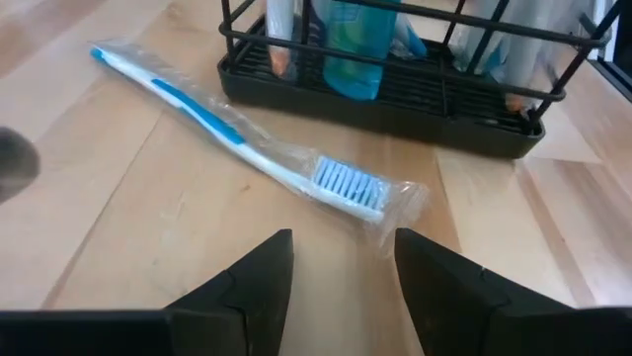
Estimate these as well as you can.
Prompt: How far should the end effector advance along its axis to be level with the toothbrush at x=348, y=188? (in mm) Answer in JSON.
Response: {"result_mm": 19}

